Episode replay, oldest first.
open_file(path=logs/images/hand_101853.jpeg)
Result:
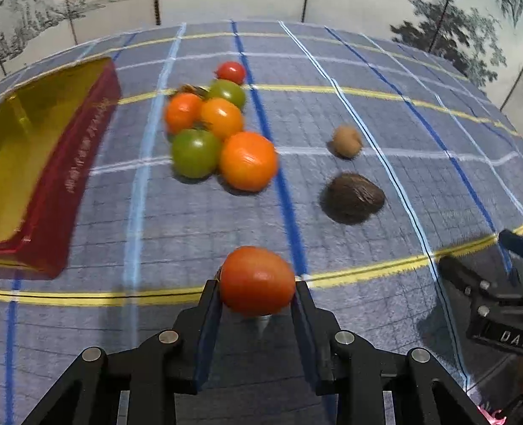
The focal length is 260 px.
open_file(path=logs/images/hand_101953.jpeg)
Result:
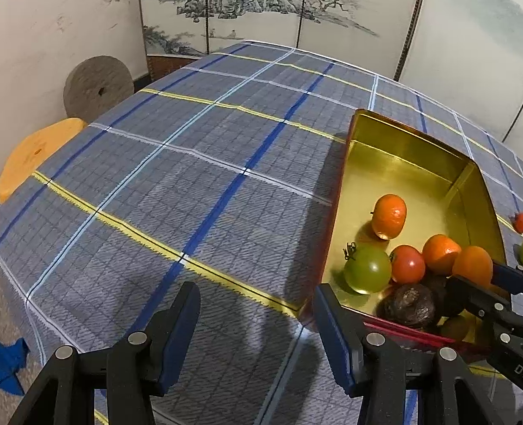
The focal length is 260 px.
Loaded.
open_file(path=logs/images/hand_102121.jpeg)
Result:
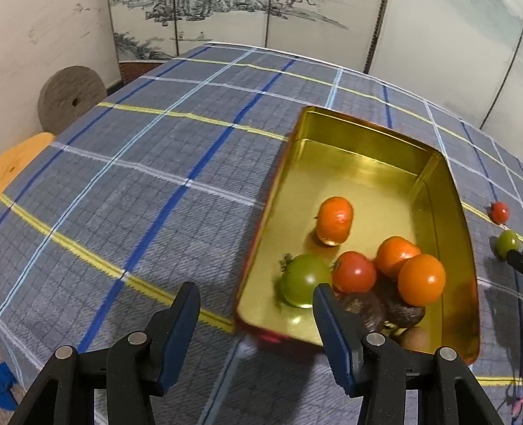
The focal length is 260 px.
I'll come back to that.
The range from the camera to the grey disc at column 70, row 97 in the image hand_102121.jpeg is 105 centimetres.
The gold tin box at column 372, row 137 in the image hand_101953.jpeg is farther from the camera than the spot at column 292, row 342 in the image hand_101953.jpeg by 13 centimetres.
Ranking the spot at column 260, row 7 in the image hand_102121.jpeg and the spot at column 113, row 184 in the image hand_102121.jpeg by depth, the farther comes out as the spot at column 260, row 7 in the image hand_102121.jpeg.
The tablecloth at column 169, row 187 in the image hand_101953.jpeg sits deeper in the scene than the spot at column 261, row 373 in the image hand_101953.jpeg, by 9 centimetres.
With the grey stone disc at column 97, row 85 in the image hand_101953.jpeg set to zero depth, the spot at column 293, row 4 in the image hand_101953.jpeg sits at -27 centimetres.
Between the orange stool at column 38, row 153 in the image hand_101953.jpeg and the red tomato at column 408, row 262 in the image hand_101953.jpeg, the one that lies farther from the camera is the orange stool.
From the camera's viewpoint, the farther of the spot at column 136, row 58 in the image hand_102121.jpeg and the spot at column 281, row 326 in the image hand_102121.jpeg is the spot at column 136, row 58 in the image hand_102121.jpeg.
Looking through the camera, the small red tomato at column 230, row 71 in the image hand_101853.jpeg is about 24 centimetres away.
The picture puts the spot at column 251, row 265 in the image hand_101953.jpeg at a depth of 19 centimetres.
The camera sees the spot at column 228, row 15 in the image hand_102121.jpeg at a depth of 93 centimetres.
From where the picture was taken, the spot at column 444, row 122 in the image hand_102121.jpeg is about 41 centimetres away.
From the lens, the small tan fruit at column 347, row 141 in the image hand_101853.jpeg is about 20 centimetres away.
